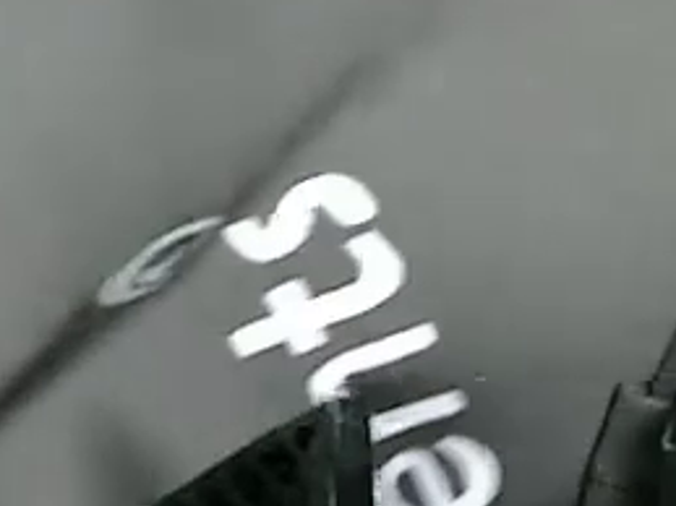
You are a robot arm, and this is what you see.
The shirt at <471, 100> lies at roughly 12.5 centimetres from the camera.
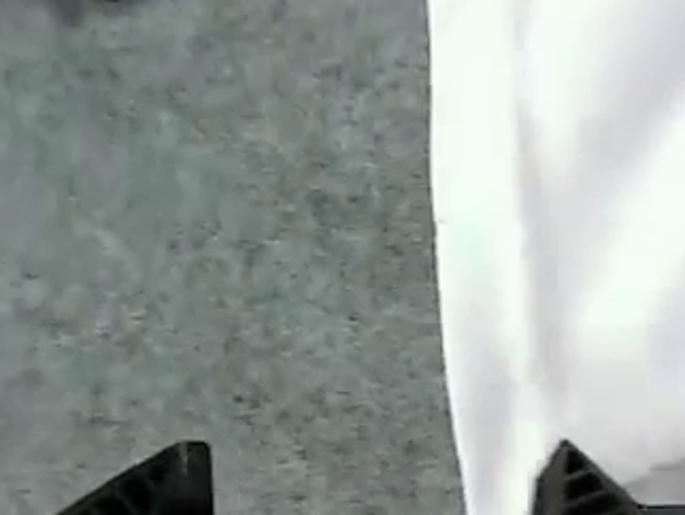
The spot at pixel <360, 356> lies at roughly 20.2 centimetres from the camera.
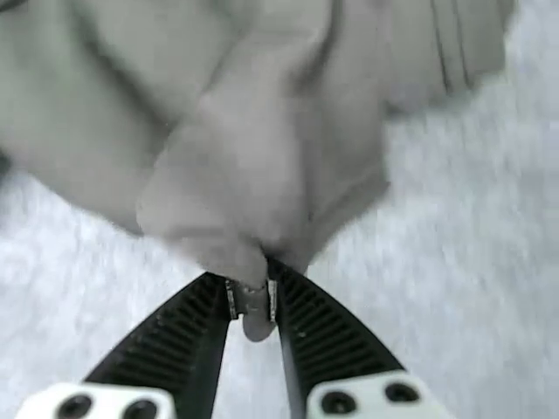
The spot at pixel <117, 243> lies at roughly 18.6 centimetres from the camera.
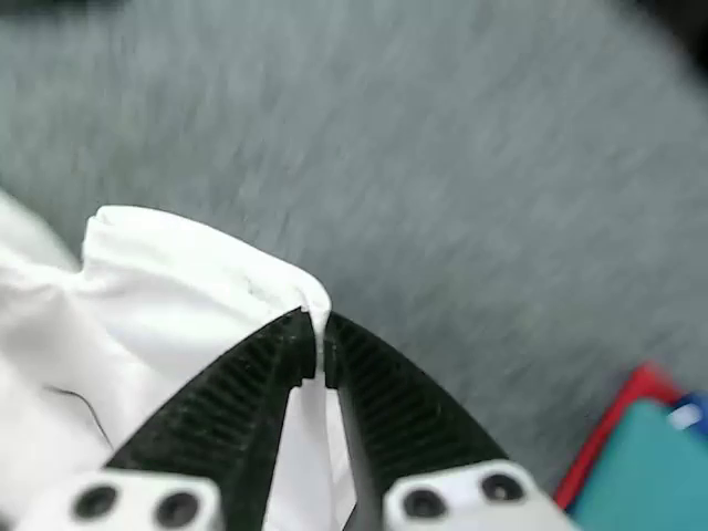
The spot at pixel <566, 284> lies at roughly 32.5 centimetres from the camera.
